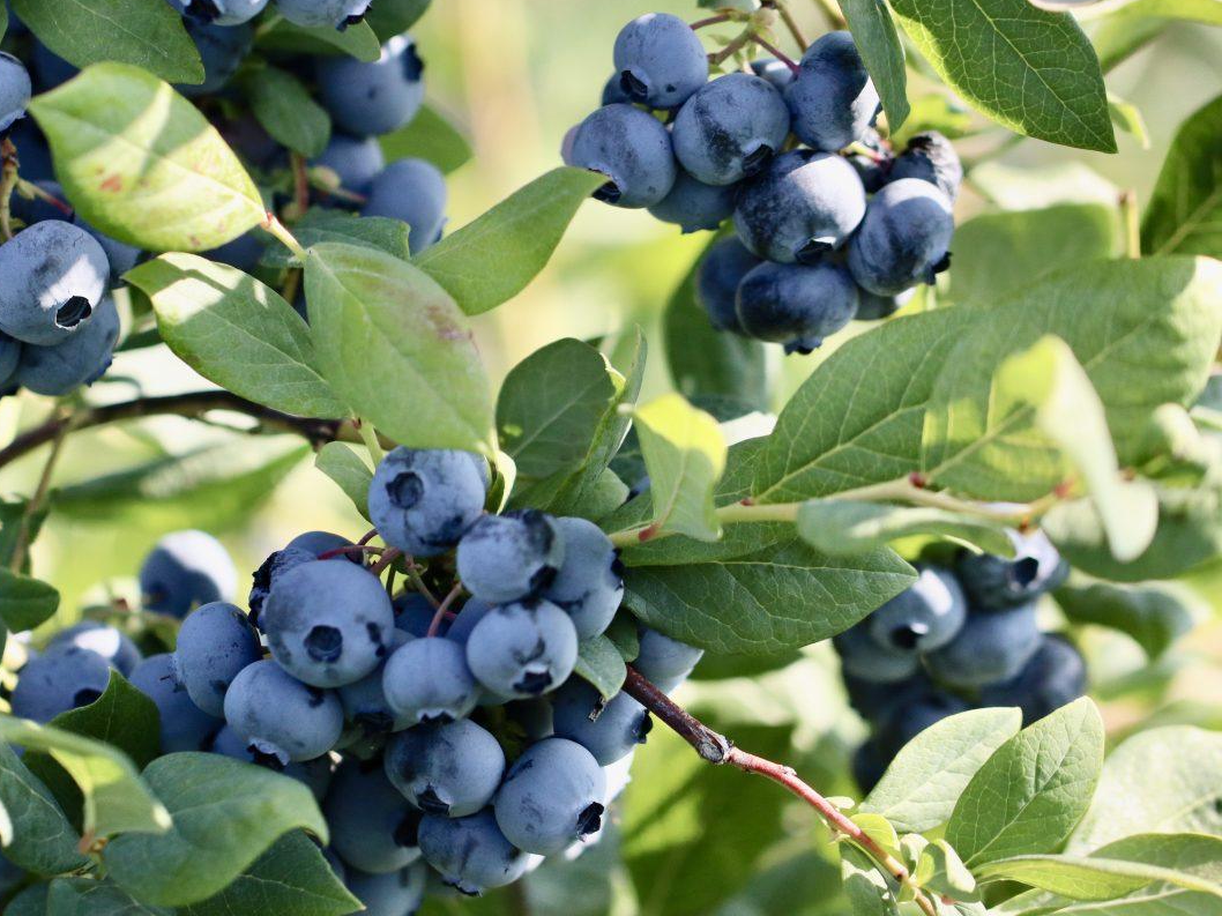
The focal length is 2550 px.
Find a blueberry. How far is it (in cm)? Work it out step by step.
Location: (328, 622)
Opposite edges: (268, 597), (388, 647)
Span in the image = sqrt((388 - 268)**2 + (647 - 597)**2) = 130 px
True span ~ 1.4 cm
Depth = focal length * true span / span in the image = 2550 * 1.4 / 130 = 27.5 cm
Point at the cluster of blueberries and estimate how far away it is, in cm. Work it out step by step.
Location: (772, 180)
Opposite edges: (609, 81), (934, 276)
Span in the image = sqrt((934 - 609)**2 + (276 - 81)**2) = 379 px
True span ~ 4.7 cm
Depth = focal length * true span / span in the image = 2550 * 4.7 / 379 = 31.6 cm
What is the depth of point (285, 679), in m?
0.285
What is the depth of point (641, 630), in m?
0.298
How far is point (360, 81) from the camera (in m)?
0.343
